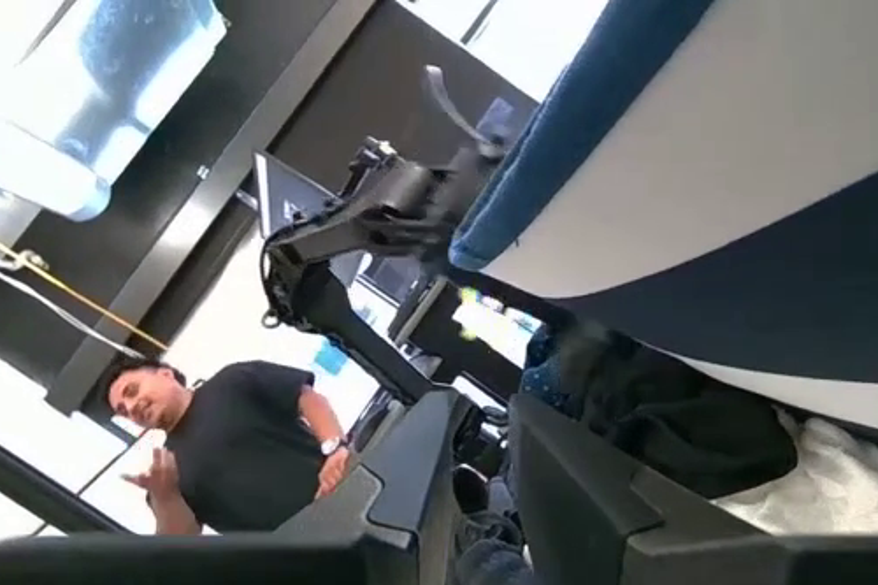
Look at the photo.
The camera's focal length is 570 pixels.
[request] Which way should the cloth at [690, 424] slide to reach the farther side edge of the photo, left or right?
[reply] Left
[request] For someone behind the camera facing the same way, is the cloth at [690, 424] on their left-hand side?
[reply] No
